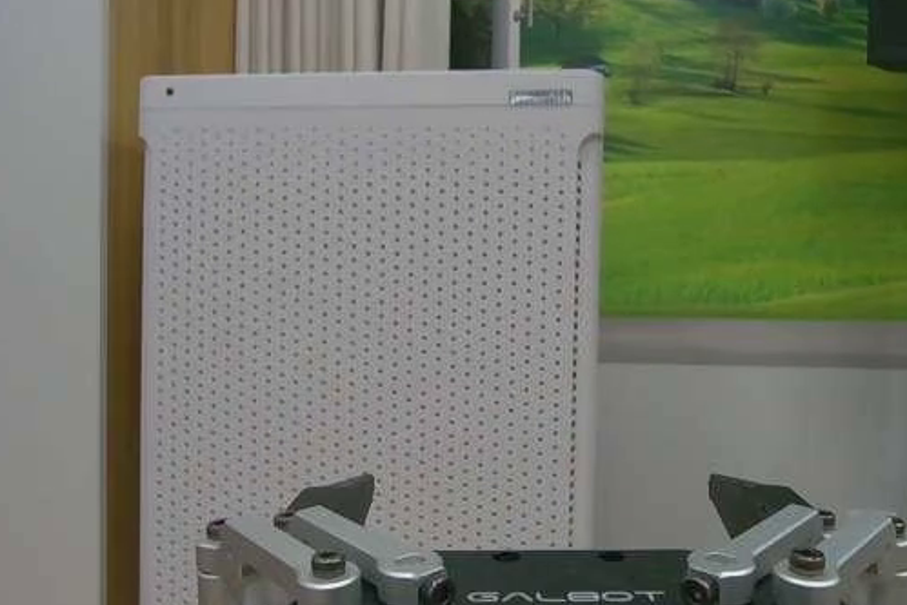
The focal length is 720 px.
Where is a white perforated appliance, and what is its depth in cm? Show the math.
Location: (371, 242)
Edges: (143, 409), (592, 411)
Apparent size = √((592 - 143)² + (411 - 409)²) = 449 px
True size ≈ 53.1 cm
Distance from the camera = focal length · true size / apparent size = 720 · 53.1 / 449 = 85.1 cm
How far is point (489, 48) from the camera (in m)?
1.317
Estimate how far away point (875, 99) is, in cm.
124.0
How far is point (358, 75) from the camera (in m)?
0.812
